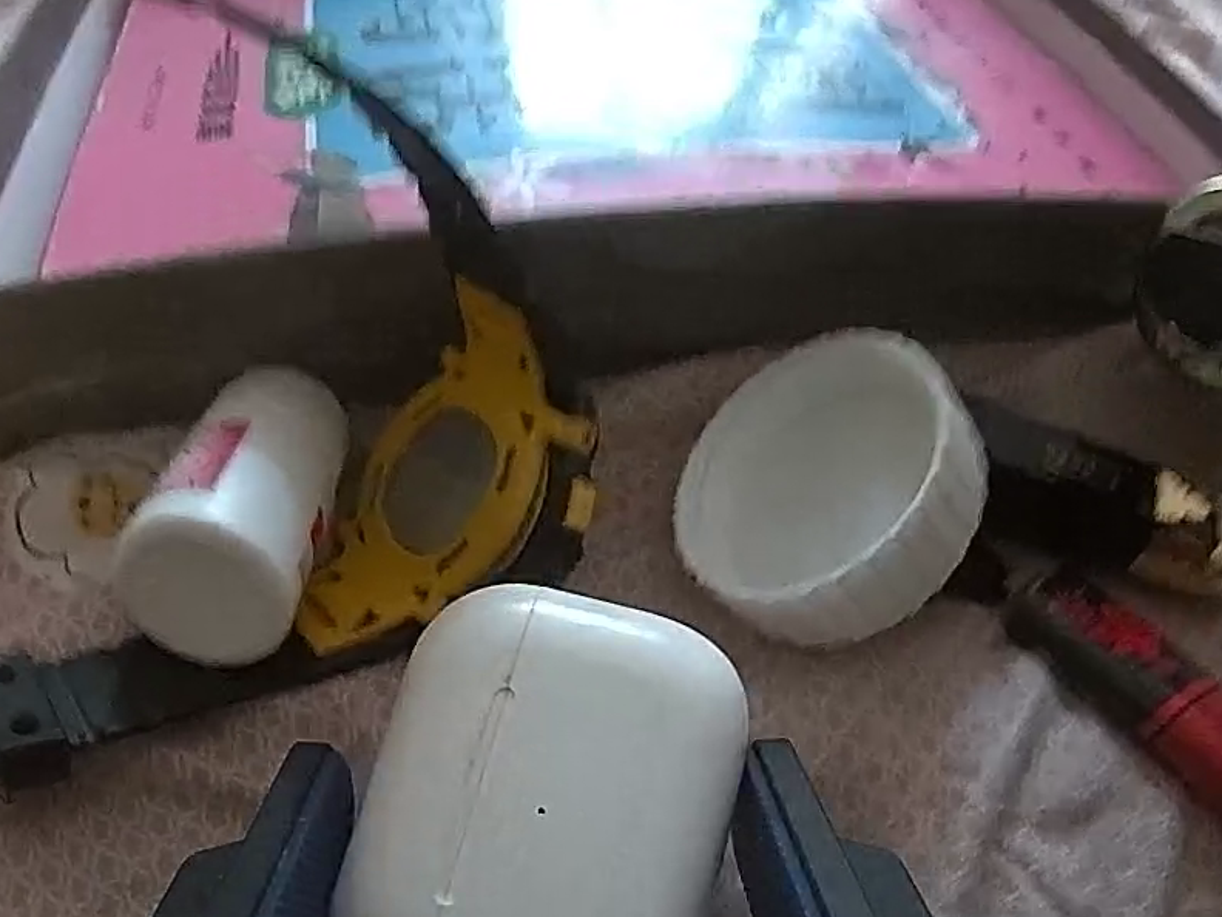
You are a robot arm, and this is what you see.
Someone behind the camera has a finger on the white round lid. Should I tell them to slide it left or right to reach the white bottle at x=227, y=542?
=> left
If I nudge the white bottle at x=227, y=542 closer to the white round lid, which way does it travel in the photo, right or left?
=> right
